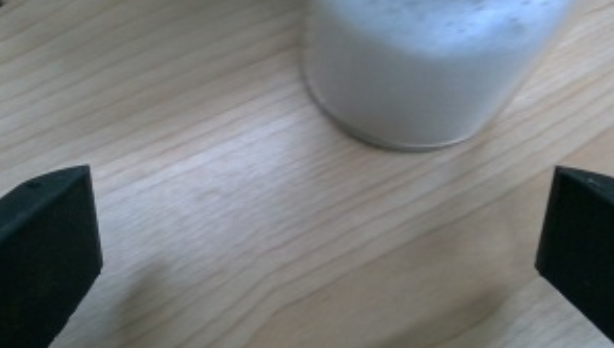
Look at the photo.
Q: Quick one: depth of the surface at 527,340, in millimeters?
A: 82 millimeters
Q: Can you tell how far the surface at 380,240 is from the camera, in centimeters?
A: 8.7 centimeters
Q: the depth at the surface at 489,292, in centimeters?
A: 8.5 centimeters
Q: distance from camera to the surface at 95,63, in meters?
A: 0.096 meters
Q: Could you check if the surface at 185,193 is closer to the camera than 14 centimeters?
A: Yes
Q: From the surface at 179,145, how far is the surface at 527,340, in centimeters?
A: 7.3 centimeters
